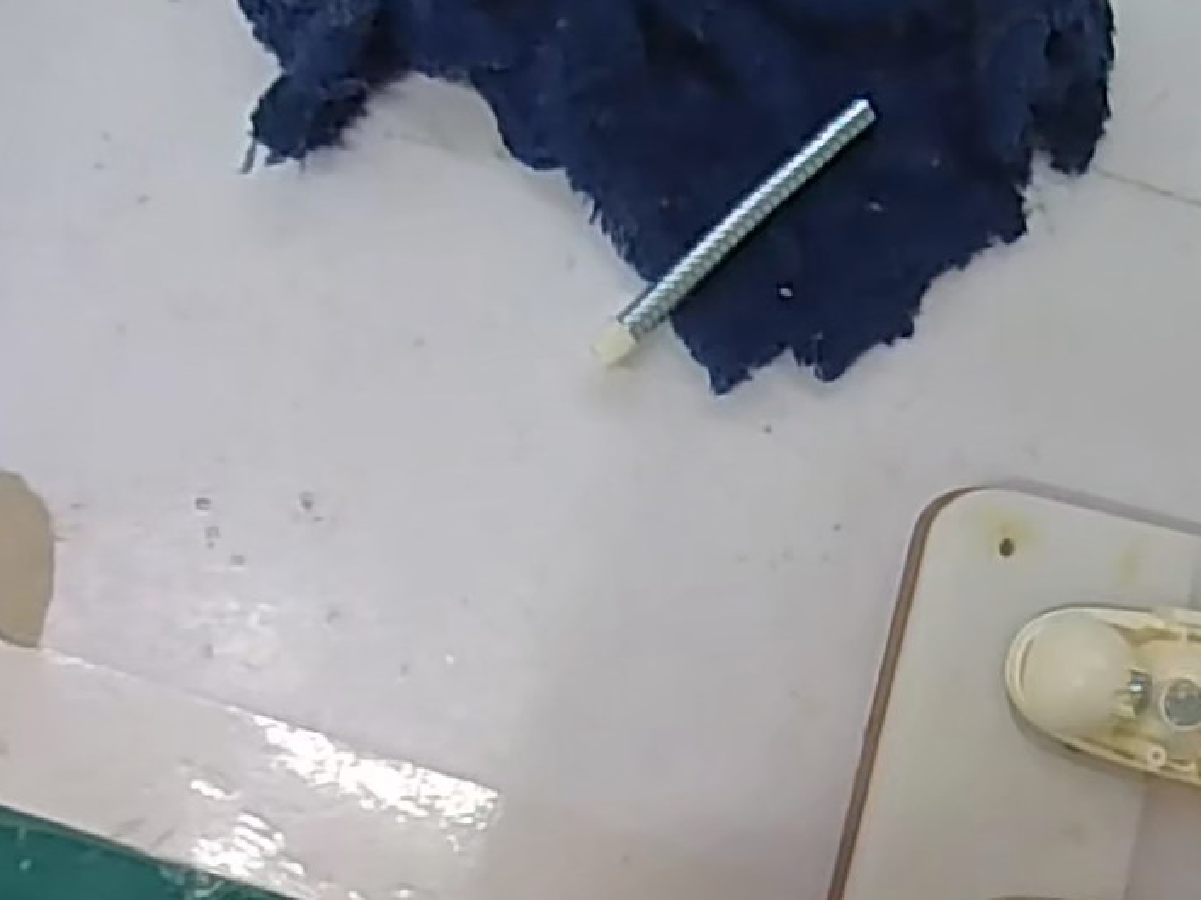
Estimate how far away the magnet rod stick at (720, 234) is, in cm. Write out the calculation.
Edges: (600, 358), (869, 102)
Real size ≈ 6.0 cm
Size in the image = √((869 − 600)² + (358 − 102)²) = 371 px
Focal length ≈ 1280 px
Distance from the camera = focal length × real size / size in the image = 1280 × 6.0 / 371 = 20.7 cm
